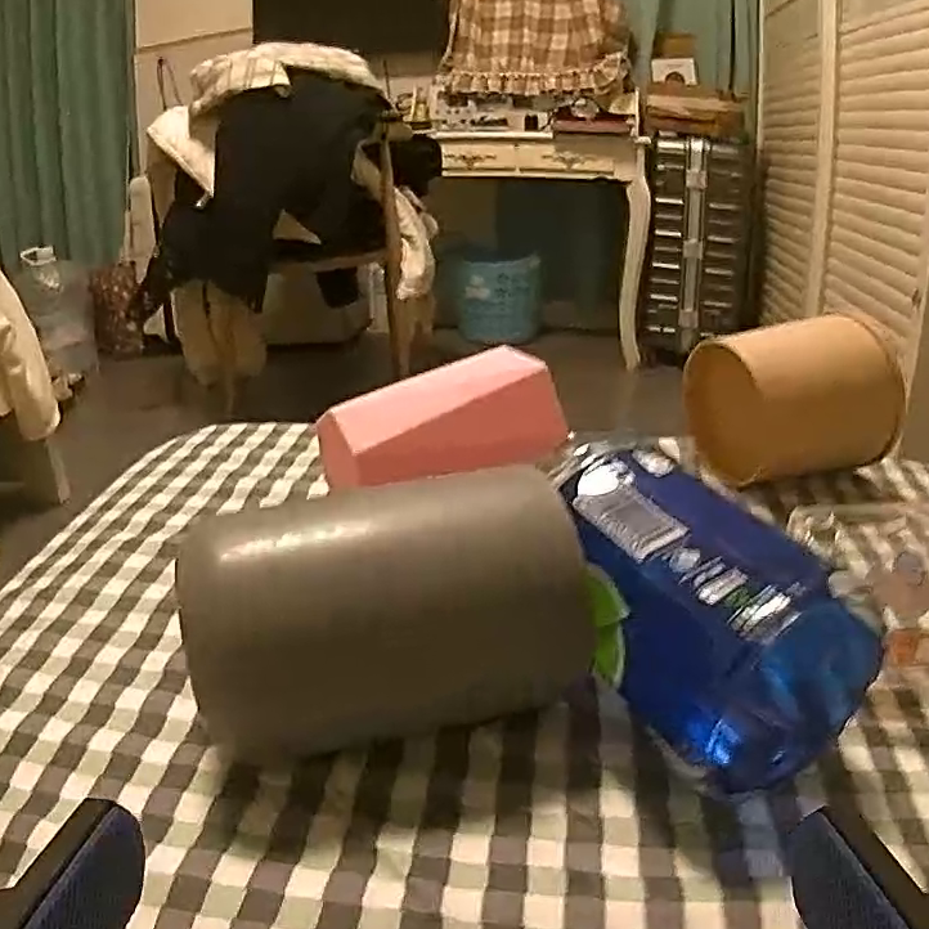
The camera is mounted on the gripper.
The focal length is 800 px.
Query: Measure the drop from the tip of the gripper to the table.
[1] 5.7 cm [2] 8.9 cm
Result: 1
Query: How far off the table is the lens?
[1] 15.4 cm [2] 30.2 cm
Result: 1
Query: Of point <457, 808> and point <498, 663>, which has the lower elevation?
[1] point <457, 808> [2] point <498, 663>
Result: 1
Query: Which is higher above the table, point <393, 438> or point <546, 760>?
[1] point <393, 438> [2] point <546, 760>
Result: 1
